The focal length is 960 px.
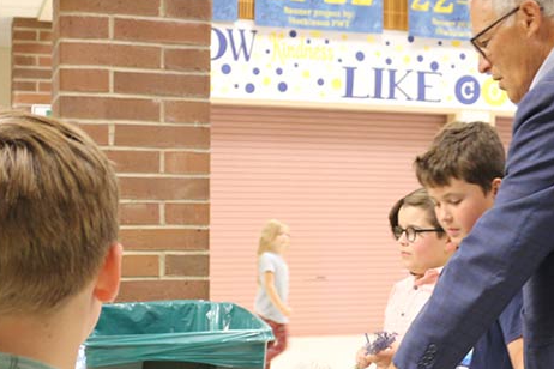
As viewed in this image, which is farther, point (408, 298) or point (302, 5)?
point (302, 5)

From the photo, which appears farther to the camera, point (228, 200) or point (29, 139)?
point (228, 200)

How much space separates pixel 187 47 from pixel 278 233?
2782 mm

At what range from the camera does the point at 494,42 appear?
1938mm

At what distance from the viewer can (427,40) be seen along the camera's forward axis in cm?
881

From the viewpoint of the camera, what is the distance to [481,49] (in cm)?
199

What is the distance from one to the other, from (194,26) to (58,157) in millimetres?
2806

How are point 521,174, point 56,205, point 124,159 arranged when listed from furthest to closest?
1. point 124,159
2. point 521,174
3. point 56,205

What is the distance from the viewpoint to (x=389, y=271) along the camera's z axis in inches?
364

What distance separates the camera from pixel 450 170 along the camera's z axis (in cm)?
208

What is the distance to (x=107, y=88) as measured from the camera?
3.53m

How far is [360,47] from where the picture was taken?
8.67 metres

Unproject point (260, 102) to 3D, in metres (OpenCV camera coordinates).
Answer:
(-0.13, -0.71, 8.56)

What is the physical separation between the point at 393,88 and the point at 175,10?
5.35 metres

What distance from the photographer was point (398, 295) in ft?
8.65

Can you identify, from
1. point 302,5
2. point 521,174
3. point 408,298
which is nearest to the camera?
point 521,174

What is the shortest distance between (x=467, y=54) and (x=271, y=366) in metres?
3.80

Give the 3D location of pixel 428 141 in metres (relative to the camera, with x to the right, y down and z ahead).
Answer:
(1.45, -0.40, 9.18)

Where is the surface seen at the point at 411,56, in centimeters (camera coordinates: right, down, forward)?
(123, -115, 878)

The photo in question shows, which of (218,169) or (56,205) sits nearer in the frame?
(56,205)

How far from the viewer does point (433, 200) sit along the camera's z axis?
228 centimetres

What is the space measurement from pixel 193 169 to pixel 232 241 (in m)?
5.25

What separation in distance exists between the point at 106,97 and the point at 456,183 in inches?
70.3
